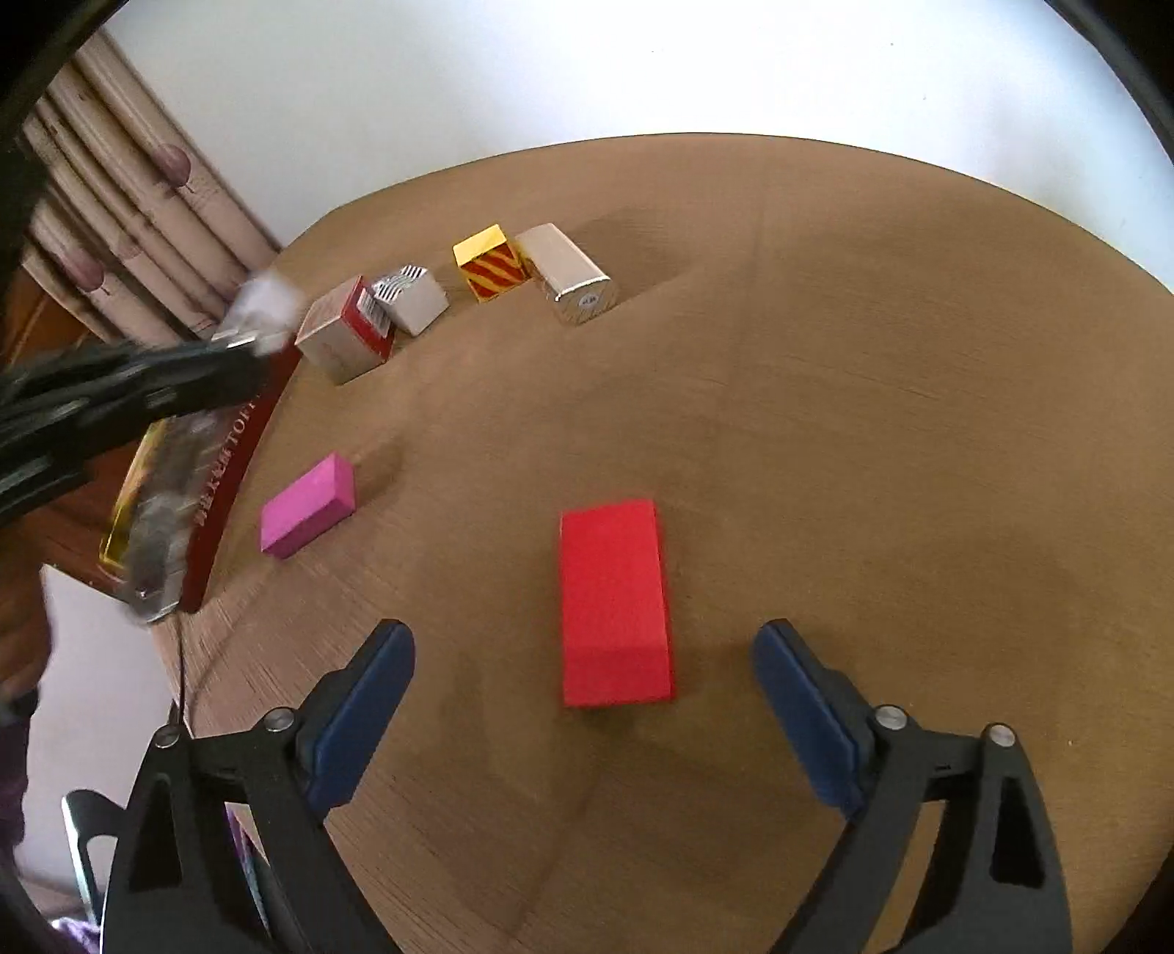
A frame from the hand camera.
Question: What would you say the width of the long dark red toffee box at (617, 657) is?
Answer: Close to 0.031 m.

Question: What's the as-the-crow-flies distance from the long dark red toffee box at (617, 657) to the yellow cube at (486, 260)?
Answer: Roughly 0.215 m.

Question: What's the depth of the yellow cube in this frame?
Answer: The depth is 0.225 m.

